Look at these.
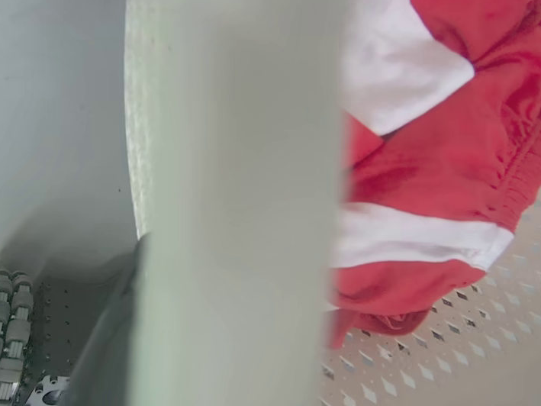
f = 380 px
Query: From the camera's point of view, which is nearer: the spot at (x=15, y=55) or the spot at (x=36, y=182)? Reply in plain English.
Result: the spot at (x=15, y=55)
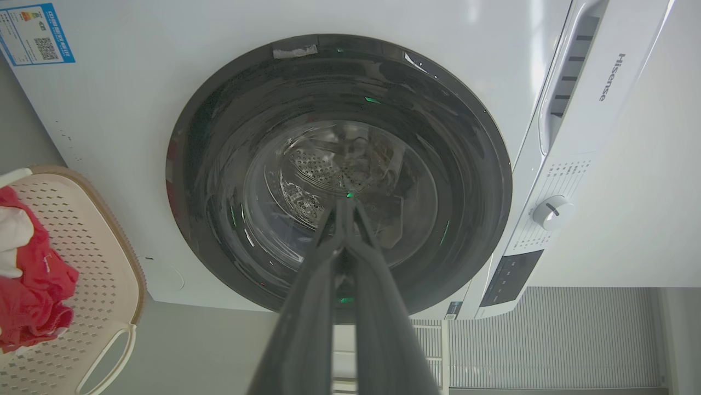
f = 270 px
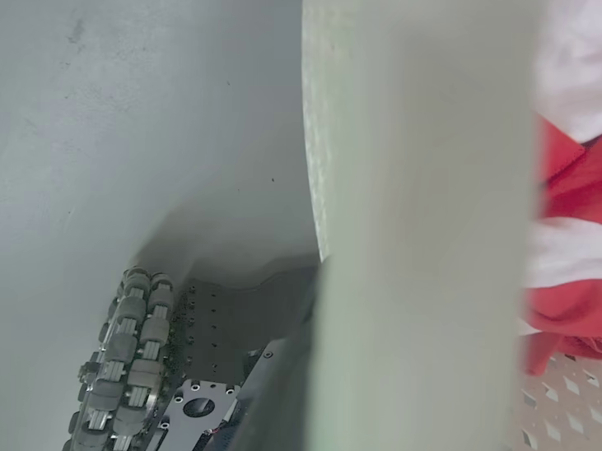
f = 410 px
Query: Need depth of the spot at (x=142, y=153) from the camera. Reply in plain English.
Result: I'd estimate 0.42 metres.
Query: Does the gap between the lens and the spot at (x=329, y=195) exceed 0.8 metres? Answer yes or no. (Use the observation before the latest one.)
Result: no
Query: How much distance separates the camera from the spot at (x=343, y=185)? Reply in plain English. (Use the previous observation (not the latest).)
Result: I'd estimate 0.46 metres.
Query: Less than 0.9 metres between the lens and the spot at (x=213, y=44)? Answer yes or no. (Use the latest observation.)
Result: yes
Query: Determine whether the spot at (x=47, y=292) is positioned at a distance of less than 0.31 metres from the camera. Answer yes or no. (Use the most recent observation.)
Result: no
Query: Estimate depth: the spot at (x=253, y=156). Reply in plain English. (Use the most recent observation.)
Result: Close to 0.43 metres.
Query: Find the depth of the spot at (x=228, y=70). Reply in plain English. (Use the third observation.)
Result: Looks like 0.40 metres.
